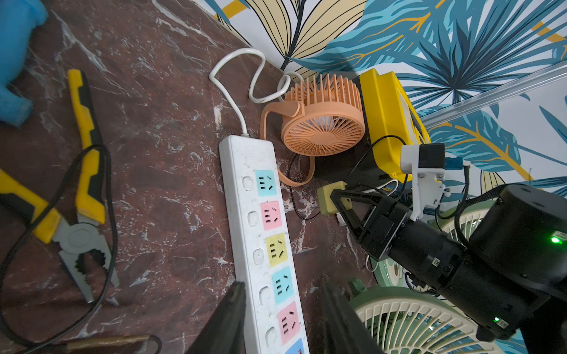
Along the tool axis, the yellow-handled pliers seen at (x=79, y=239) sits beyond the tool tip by 4.9cm.
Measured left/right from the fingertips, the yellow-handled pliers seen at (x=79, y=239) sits 15.1cm to the left.
